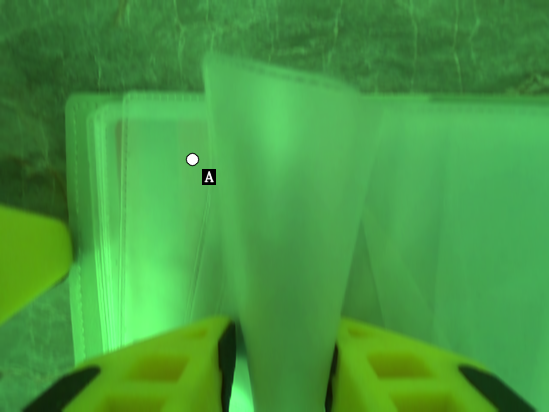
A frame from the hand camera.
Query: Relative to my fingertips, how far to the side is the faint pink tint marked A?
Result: Left 0.024 meters.
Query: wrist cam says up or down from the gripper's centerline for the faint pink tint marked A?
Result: Up.
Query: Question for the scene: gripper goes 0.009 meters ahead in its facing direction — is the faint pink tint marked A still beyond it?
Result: Yes.
